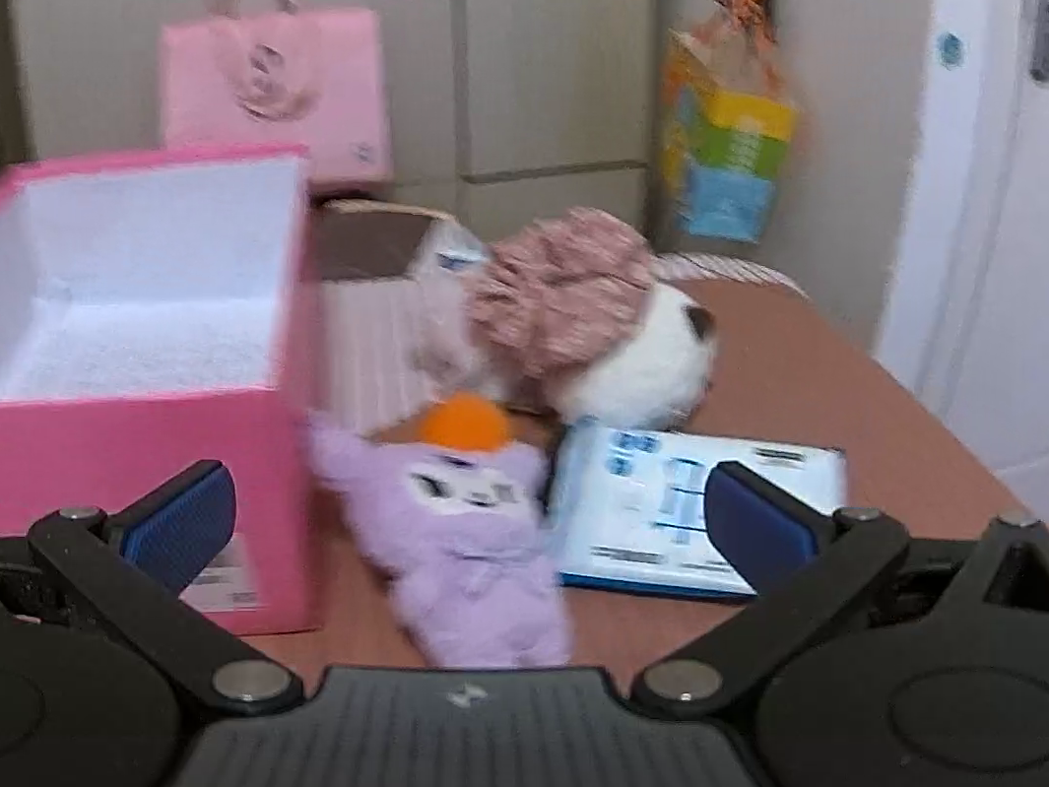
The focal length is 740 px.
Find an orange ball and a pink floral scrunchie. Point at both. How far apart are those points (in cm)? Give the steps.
Orange ball: pixel (465, 423), depth ≈ 31.5 cm
Pink floral scrunchie: pixel (563, 290), depth ≈ 33.8 cm
Offset in the image plane ≈ 7.4 cm
Depth offset = 33.8 − 31.5 = 2.3 cm
Distance = √(offset in the image plane² + depth offset²) = √(7.4² + 2.3²) = 7.7 cm
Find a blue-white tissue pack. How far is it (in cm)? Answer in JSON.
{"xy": [682, 516], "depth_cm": 27.7}
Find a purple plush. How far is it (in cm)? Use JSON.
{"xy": [465, 526], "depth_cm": 24.7}
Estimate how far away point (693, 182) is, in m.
0.905
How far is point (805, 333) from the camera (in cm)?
46.2
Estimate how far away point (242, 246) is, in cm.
47.1
